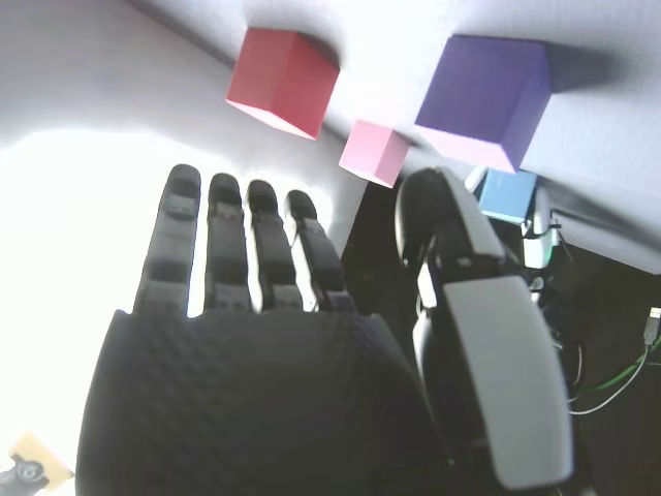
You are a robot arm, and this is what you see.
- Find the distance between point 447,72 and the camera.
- 155 mm
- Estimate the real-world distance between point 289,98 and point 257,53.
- 43 mm
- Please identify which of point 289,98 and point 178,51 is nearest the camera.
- point 289,98
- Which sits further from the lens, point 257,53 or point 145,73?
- point 145,73
